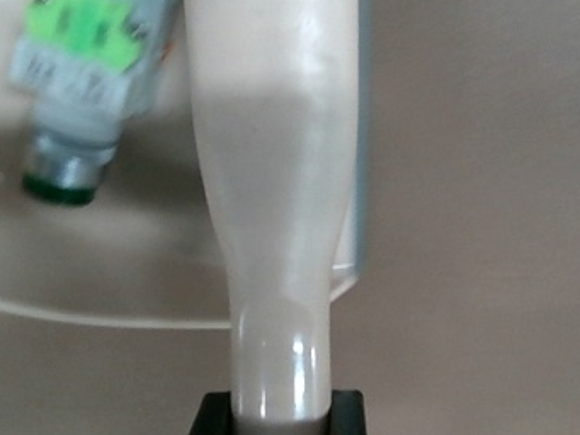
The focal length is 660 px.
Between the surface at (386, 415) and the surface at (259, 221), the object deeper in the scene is the surface at (386, 415).
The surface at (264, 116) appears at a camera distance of 137 mm.
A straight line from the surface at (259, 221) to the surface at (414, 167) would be 91 mm long.
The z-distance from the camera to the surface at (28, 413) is 267 mm.
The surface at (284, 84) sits 135 mm from the camera.
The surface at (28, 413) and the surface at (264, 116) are 190 mm apart.
